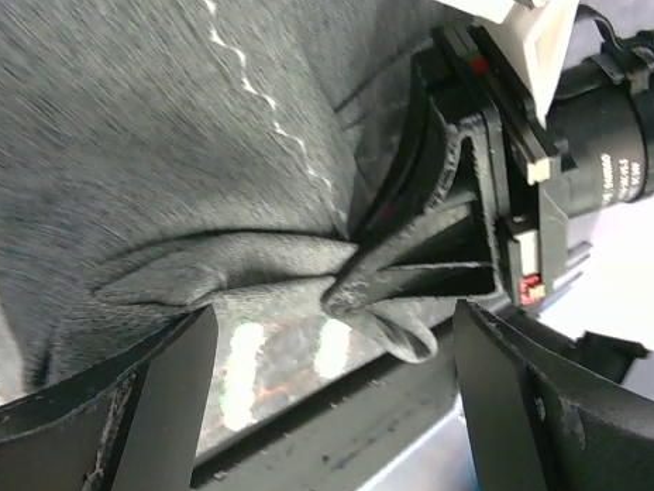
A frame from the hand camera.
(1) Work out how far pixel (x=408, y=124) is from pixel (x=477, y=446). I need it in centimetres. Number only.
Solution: 14.3
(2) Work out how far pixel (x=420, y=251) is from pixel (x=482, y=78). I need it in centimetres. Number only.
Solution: 8.0
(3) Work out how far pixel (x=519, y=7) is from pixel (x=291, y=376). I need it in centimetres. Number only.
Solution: 20.3
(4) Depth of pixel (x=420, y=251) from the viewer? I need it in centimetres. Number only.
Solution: 23.8
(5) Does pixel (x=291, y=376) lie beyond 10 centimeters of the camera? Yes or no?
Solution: Yes
